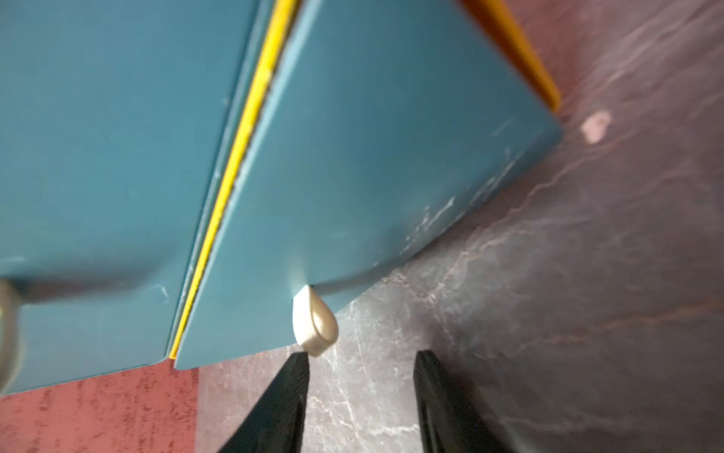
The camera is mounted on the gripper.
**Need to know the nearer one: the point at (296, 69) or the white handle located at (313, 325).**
The point at (296, 69).

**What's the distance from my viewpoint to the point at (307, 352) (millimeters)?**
85 mm.

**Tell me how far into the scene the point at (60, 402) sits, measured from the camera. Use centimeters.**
44.7 cm.

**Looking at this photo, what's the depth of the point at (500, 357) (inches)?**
3.2 in.

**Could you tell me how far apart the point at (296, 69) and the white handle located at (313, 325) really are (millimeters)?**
71 mm.

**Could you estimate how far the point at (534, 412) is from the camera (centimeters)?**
7.2 cm.

